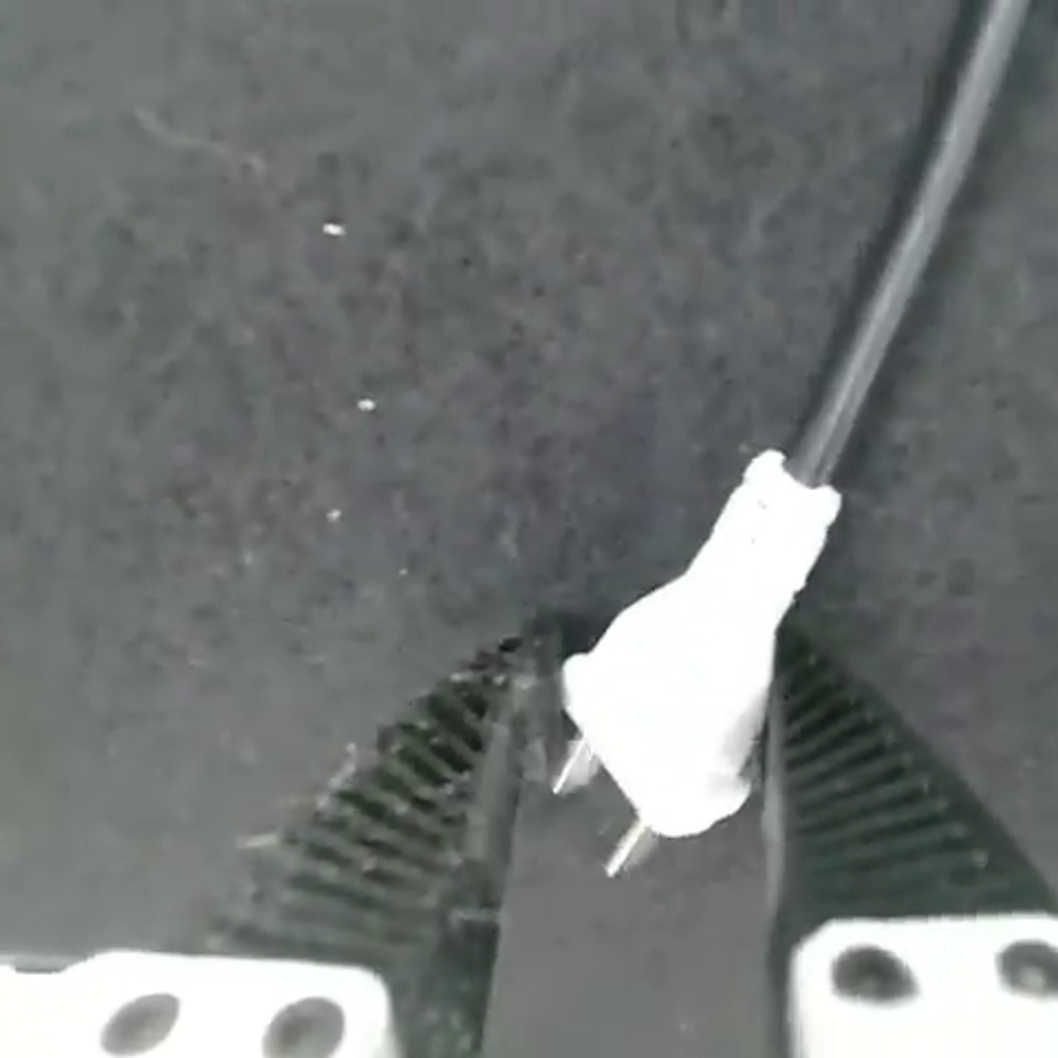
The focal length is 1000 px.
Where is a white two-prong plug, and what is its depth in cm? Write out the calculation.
Pixel: (684, 684)
Opposite edges: (605, 634), (769, 686)
Size in pixels = sqrt((769 - 605)^2 + (686 - 634)^2) = 172 px
Actual size ≈ 2.0 cm
Distance = focal length * actual size / size in pixels = 1000 * 2.0 / 172 = 11.6 cm
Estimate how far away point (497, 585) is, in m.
0.120
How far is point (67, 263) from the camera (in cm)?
10.3
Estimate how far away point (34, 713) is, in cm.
13.7
